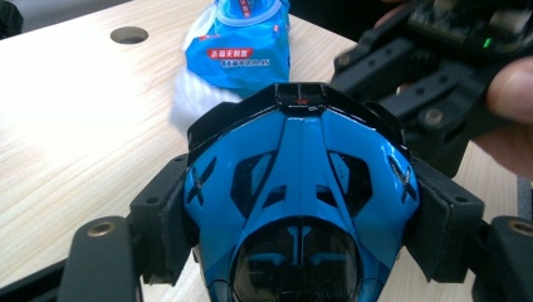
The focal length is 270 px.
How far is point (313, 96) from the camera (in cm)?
6.9
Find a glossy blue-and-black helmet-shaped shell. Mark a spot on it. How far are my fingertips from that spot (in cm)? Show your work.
Where the fingertips would meet: pixel (290, 169), depth ~ 11.4 cm
Glossy blue-and-black helmet-shaped shell: pixel (301, 189), depth ~ 6.8 cm
Ahead = object depth - fingertip depth = 6.8 - 11.4 = -4.6 cm
Right of the fingertips ~ -0.1 cm
Down from the fingertips ~ 0.2 cm
Distance = sqrt(ahead**2 + right**2 + down**2) = sqrt((-4.6)**2 + (-0.1)**2 + 0.2**2) = 4.6 cm
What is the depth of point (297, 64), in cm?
39.5
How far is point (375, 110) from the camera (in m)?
0.08
